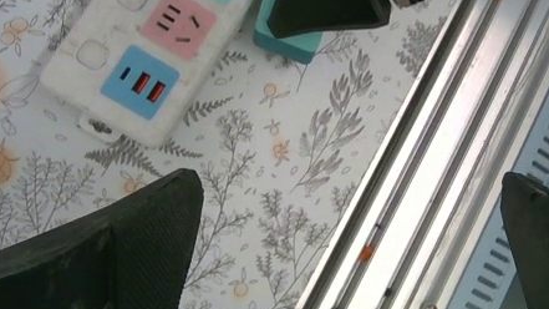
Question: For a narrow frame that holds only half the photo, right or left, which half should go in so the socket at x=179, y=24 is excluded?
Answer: right

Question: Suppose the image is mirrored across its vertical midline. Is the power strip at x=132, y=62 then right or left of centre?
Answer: right

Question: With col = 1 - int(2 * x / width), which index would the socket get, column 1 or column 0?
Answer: column 1

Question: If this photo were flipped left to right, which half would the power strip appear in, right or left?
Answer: right

